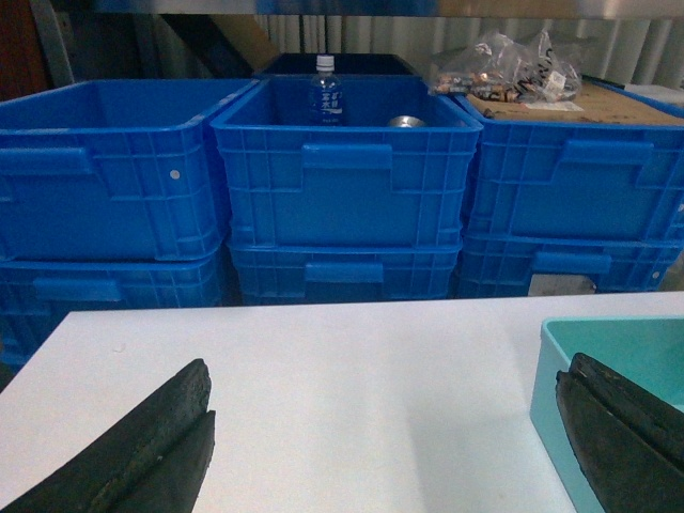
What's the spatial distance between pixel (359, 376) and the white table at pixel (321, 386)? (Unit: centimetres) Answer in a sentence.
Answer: The Euclidean distance from pixel (359, 376) to the white table at pixel (321, 386) measures 4.1 cm.
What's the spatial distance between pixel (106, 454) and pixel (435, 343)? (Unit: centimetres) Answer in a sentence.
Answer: The Euclidean distance from pixel (106, 454) to pixel (435, 343) measures 44.6 cm.
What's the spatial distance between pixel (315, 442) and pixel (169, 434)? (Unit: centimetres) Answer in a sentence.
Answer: The Euclidean distance from pixel (315, 442) to pixel (169, 434) measures 32.2 cm.
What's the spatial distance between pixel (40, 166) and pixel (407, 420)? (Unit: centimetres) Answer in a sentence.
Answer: The Euclidean distance from pixel (40, 166) to pixel (407, 420) measures 45.7 cm.
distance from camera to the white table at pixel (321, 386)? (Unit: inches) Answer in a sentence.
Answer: Looking through the camera, the white table at pixel (321, 386) is about 17.2 in away.
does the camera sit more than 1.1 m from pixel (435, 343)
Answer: No.
